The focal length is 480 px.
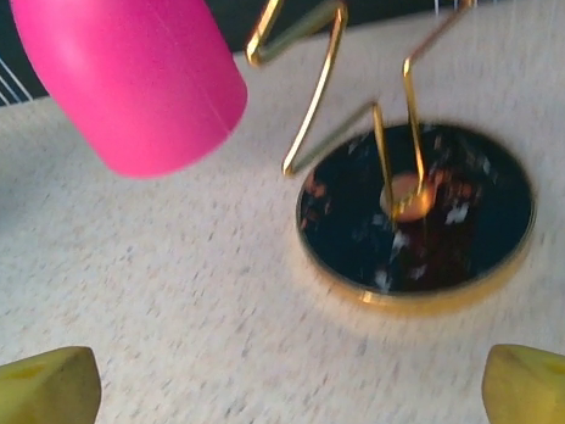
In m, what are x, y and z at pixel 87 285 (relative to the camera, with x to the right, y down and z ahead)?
(-0.155, 0.058, 0.378)

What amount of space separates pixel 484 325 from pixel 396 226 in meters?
0.078

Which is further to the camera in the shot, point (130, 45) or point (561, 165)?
point (561, 165)

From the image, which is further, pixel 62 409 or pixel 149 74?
pixel 149 74

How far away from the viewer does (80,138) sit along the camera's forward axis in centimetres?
51.5

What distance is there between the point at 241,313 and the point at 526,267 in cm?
18.1

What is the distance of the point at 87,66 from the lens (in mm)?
178

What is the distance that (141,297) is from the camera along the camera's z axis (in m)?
0.356

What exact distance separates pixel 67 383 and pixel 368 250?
0.772 ft

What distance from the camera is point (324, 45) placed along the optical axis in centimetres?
49.2

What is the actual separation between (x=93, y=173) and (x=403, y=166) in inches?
11.94

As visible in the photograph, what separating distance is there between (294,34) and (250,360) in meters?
0.201

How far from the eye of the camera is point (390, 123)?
36.4 cm

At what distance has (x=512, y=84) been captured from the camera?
38.2cm

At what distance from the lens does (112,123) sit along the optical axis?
19.7cm

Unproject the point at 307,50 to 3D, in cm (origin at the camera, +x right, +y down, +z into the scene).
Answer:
(2.6, -17.0, 49.5)

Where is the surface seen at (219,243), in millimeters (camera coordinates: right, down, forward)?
(-48, 23, 367)

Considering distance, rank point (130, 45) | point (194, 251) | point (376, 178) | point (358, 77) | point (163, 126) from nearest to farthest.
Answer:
1. point (130, 45)
2. point (163, 126)
3. point (376, 178)
4. point (194, 251)
5. point (358, 77)

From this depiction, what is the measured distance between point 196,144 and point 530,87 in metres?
0.297

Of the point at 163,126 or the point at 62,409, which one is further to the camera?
the point at 163,126

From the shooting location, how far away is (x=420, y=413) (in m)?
0.254

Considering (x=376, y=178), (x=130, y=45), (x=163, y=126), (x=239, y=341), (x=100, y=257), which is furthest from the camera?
(x=100, y=257)

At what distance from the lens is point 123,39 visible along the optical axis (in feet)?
0.569
